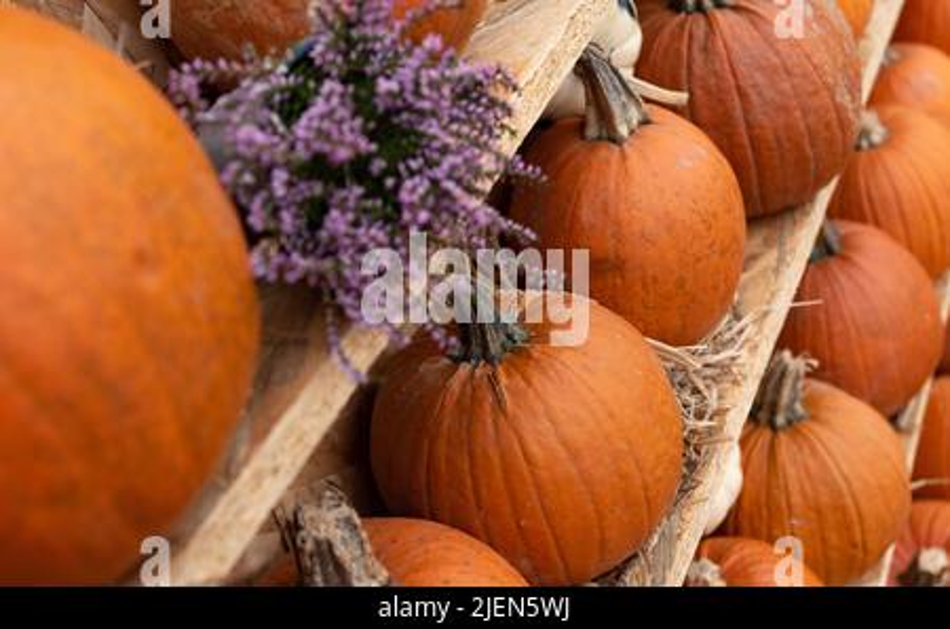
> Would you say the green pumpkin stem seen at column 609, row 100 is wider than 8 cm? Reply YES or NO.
NO
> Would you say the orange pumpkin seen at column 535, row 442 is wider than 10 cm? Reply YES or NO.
YES
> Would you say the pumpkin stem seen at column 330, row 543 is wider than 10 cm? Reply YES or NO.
NO
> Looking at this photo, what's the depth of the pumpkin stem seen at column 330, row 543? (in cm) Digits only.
125.5
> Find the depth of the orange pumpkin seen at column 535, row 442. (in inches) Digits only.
57.5
